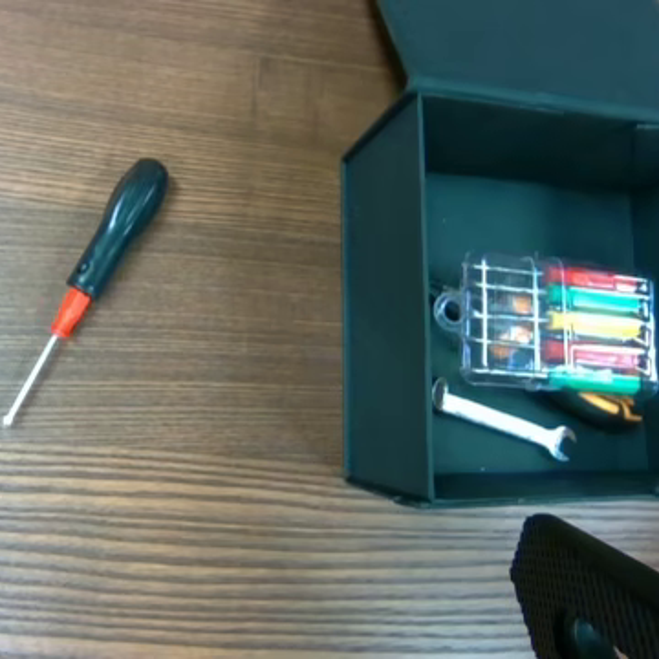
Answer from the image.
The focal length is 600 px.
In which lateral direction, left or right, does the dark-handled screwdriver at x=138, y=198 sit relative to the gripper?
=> Relative to the end effector, the dark-handled screwdriver at x=138, y=198 falls on the left.
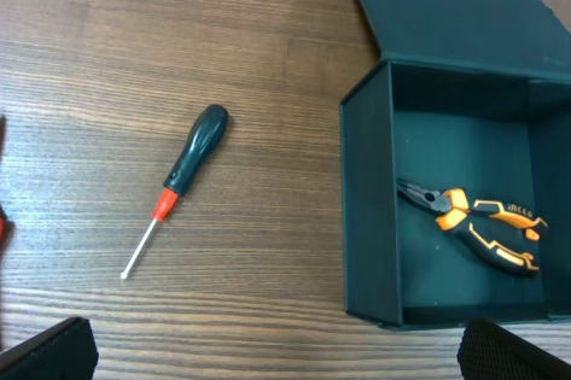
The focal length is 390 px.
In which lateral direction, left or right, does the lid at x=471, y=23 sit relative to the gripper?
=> Relative to the end effector, the lid at x=471, y=23 falls on the right.
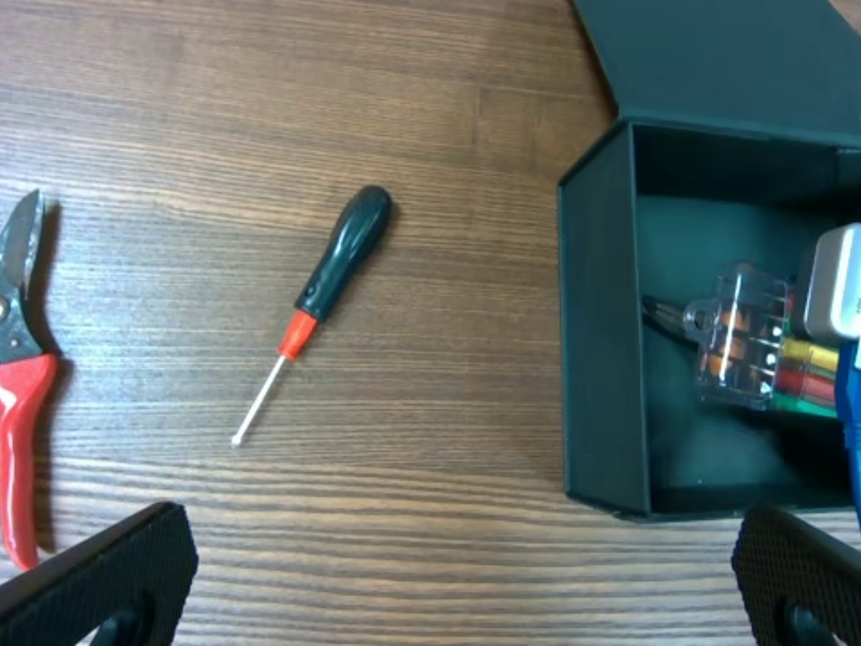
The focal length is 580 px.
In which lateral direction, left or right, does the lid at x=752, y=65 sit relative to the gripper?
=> Relative to the end effector, the lid at x=752, y=65 falls on the right.
